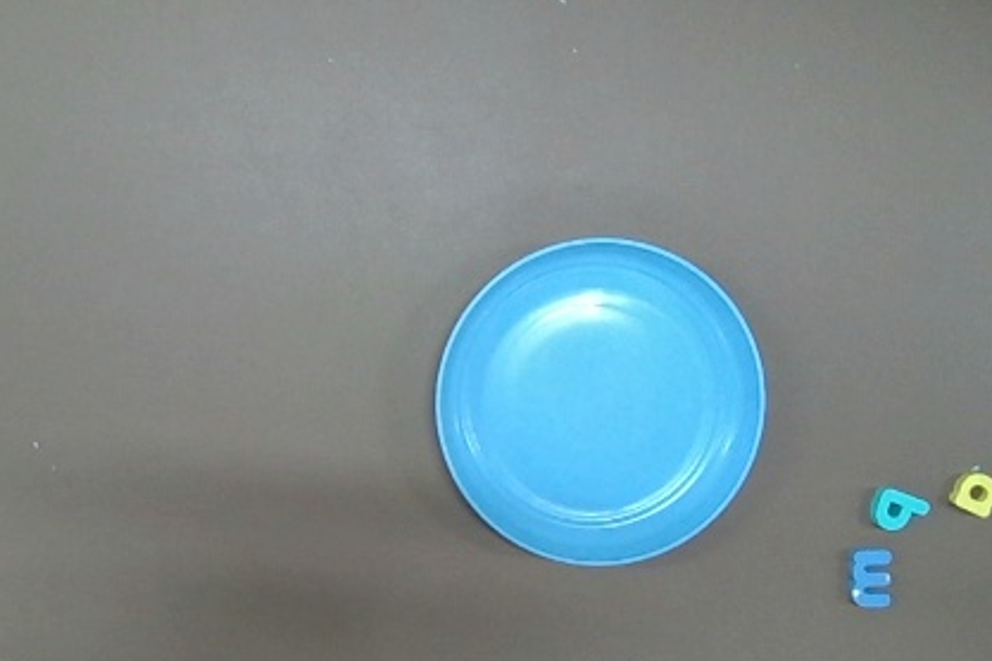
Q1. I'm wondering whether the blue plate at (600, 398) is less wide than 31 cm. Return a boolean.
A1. true

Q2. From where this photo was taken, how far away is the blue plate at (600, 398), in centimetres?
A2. about 56 cm

